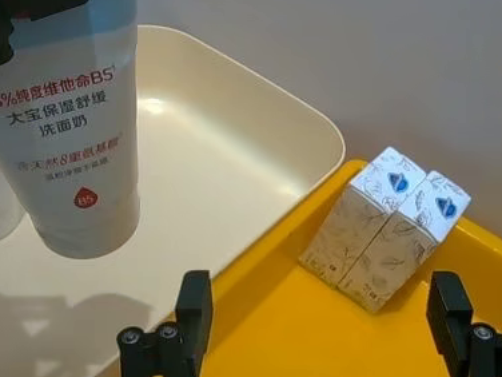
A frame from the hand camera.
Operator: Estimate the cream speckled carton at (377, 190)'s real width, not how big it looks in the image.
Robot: 3.3 centimeters
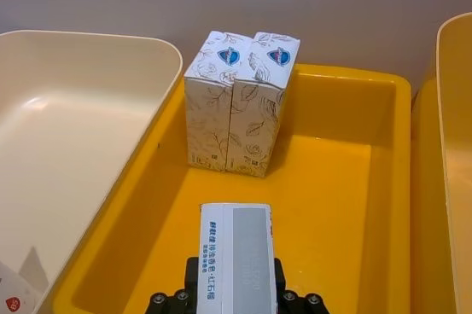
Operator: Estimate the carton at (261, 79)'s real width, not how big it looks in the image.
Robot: 3.5 centimeters
